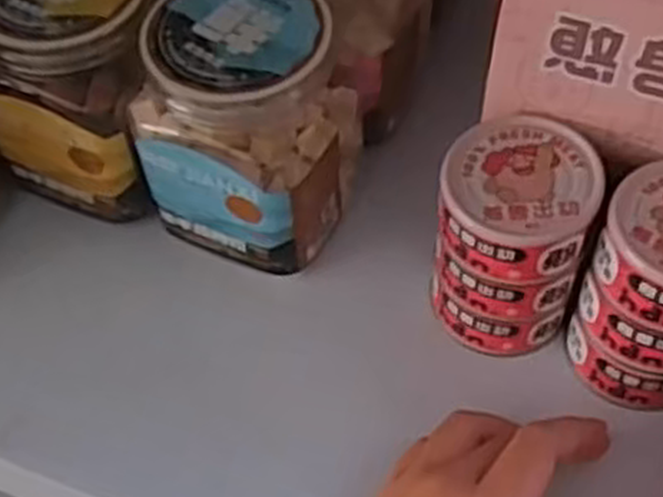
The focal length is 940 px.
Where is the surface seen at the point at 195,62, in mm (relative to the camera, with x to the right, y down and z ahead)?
(-57, -77, 391)

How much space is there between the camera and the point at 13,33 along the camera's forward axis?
0.406m

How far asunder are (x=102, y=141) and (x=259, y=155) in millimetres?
75

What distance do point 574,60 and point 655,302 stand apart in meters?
0.100

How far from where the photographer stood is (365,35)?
46.4 cm

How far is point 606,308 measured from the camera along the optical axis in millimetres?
388

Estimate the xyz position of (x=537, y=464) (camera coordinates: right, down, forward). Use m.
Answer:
(0.079, 0.083, 0.359)

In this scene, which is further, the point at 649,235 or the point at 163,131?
the point at 163,131

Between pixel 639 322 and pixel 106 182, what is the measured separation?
0.254 metres

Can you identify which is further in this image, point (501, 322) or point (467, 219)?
point (501, 322)

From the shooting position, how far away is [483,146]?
39.6cm

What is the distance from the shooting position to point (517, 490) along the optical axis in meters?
0.351

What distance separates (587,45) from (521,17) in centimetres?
2.8

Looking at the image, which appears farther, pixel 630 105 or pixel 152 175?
pixel 152 175

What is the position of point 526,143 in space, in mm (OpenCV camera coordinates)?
(81, -43, 395)

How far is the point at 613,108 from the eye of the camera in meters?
0.386

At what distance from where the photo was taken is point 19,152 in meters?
0.466

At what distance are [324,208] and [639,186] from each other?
0.479 ft

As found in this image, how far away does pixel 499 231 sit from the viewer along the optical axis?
37.4cm

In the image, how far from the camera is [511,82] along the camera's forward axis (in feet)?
1.305
